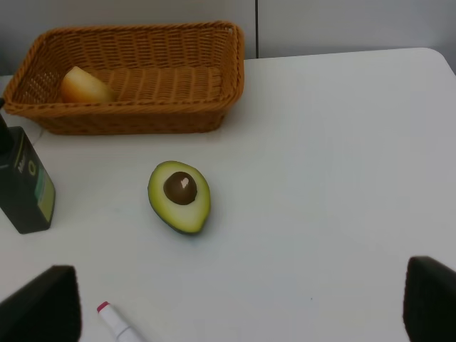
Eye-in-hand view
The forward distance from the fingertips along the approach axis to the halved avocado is 0.299 m.
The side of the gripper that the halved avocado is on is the left.
